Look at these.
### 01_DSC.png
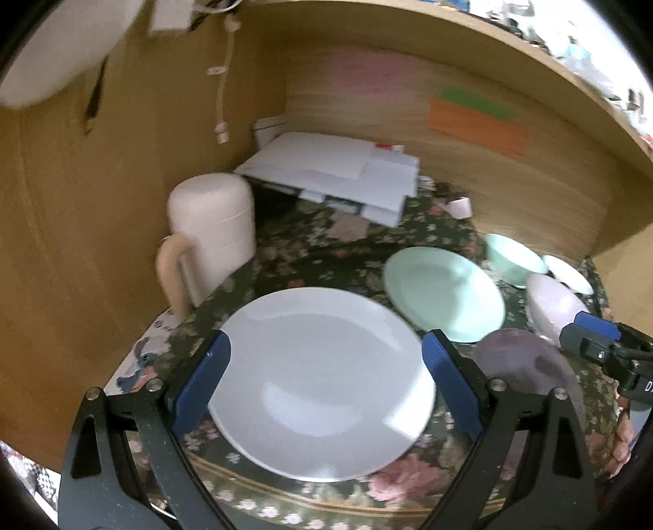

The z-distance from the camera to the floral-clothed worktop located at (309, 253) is 14.1 inches.
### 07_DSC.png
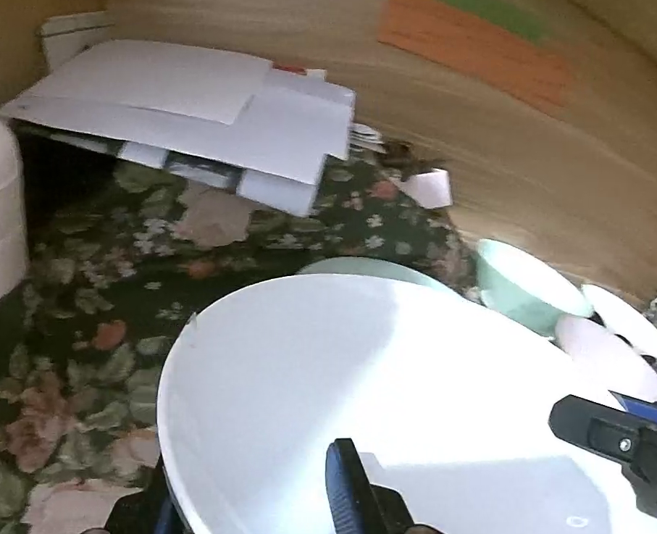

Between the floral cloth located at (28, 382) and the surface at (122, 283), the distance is 4.7 inches.
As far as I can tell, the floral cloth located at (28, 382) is 7.1 inches from the camera.
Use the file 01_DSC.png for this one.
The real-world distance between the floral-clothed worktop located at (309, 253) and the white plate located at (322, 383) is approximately 7.8 inches.
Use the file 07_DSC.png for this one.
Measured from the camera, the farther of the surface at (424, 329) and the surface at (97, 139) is the surface at (97, 139).
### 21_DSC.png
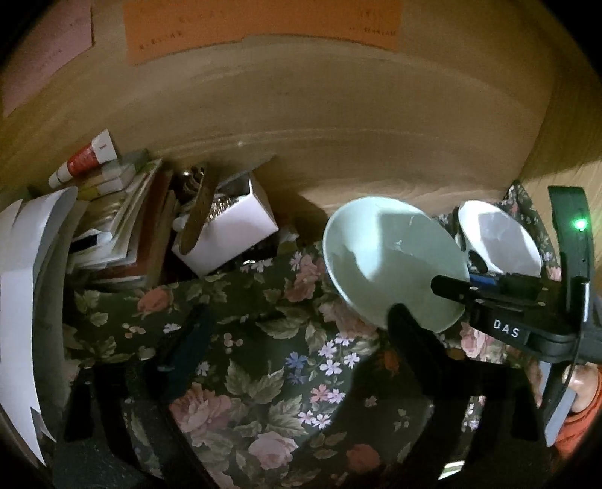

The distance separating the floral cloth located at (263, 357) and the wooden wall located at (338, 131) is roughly 7.9 inches.
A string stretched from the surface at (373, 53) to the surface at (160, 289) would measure 8.7 inches.
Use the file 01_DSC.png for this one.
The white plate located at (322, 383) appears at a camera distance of 7.9 inches.
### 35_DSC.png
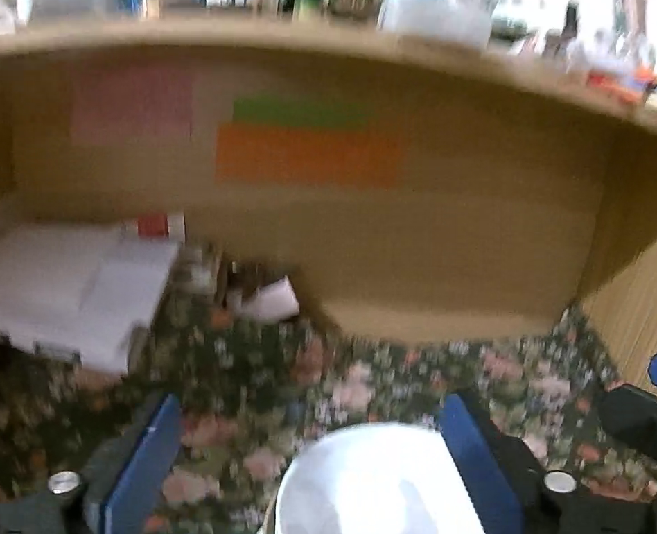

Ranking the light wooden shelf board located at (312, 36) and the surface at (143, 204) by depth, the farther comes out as the surface at (143, 204).
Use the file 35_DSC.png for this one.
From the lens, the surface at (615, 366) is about 17.8 inches away.
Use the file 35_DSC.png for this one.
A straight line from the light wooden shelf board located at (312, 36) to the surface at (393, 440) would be 9.8 inches long.
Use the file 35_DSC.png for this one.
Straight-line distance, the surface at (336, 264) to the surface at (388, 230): 2.9 inches.
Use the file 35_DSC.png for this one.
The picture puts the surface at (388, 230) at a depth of 19.9 inches.
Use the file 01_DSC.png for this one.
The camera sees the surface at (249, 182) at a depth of 12.1 inches.
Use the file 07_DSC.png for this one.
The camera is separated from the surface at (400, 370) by 6.8 inches.
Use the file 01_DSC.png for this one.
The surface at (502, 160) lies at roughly 14.0 inches from the camera.
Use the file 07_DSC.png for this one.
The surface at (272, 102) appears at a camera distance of 10.9 inches.
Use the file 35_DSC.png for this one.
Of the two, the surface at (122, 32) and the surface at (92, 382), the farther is the surface at (92, 382).
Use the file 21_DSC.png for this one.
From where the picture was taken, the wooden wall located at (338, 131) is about 7.2 inches away.
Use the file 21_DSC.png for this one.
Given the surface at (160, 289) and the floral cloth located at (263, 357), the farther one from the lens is the floral cloth located at (263, 357).
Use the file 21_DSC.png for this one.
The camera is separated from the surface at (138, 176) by 5.2 inches.
